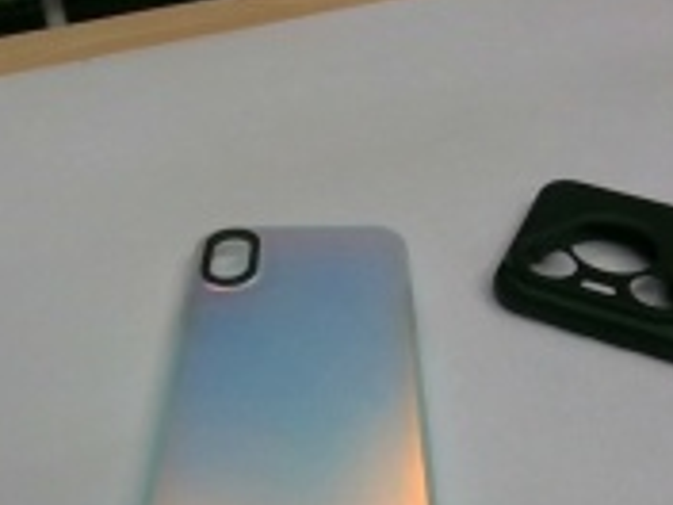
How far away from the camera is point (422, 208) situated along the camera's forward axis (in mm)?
327

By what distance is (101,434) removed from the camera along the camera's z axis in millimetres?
234

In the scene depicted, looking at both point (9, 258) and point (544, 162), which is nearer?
point (9, 258)

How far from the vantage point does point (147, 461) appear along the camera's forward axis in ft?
0.741

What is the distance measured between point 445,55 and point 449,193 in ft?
0.424

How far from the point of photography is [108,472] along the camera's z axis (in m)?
0.222

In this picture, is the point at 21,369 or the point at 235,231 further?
the point at 235,231

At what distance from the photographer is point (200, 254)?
30.1 cm

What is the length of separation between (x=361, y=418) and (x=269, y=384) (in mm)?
31

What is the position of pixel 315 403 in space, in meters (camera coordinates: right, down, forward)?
(-0.006, 0.045, 0.244)

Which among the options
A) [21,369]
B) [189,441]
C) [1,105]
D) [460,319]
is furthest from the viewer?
[1,105]

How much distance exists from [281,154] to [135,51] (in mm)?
130

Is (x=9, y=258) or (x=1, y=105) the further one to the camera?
(x=1, y=105)

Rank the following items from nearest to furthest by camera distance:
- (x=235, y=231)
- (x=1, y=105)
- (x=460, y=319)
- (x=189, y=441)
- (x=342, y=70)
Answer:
(x=189, y=441) < (x=460, y=319) < (x=235, y=231) < (x=1, y=105) < (x=342, y=70)

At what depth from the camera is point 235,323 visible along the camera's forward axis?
27.0 cm

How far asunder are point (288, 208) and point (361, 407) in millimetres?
107

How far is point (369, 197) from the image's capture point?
1.093 ft

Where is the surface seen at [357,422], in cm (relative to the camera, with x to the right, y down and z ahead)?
(0.6, 5.0, 23.8)

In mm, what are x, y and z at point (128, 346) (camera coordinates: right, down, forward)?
(-67, 30, 263)

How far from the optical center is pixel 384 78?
16.41 inches

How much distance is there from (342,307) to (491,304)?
0.051 m

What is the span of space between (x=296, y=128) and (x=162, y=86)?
76 millimetres

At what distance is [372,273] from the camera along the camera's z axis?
0.290m
